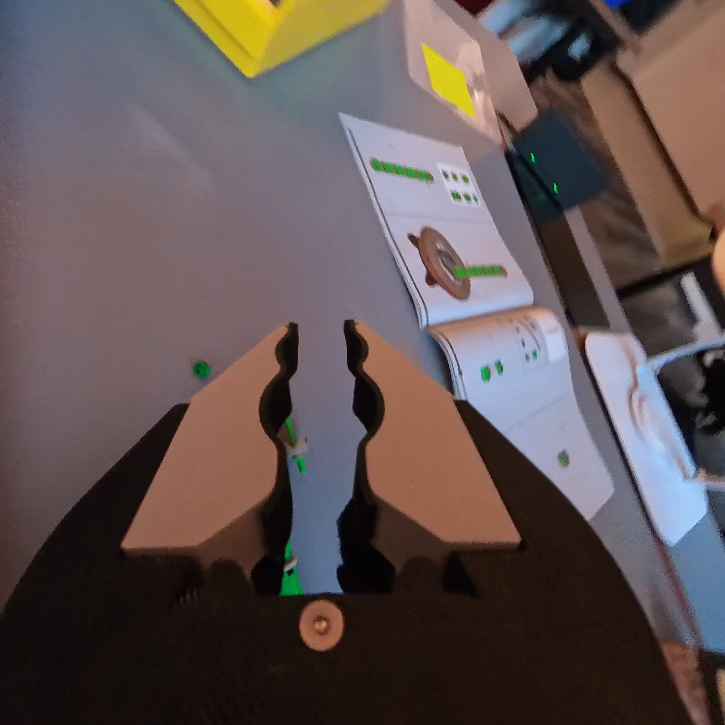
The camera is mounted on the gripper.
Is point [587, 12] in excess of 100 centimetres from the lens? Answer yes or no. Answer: Yes
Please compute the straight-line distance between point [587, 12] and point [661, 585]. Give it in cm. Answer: 237.9 centimetres
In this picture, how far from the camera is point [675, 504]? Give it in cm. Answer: 44.7 centimetres
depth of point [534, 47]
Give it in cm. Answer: 211.7 centimetres
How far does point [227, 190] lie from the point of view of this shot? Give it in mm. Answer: 222 millimetres
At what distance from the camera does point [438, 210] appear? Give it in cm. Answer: 35.9 centimetres
